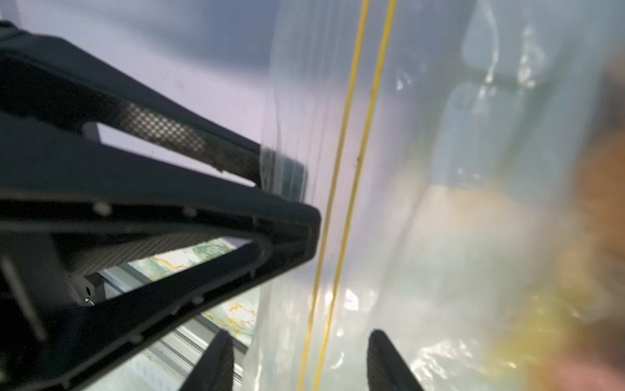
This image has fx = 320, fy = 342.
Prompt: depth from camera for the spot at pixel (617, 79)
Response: Roughly 0.098 meters

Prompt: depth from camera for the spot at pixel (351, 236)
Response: Roughly 0.158 meters

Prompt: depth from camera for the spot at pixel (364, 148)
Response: Roughly 0.137 meters

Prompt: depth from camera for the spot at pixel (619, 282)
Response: Roughly 0.123 meters

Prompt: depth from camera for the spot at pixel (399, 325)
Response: Roughly 0.168 meters

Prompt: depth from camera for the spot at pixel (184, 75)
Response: Roughly 0.164 meters

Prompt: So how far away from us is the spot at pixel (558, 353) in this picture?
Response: Roughly 0.142 meters

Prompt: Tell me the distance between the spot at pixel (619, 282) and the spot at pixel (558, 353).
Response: Roughly 0.037 meters

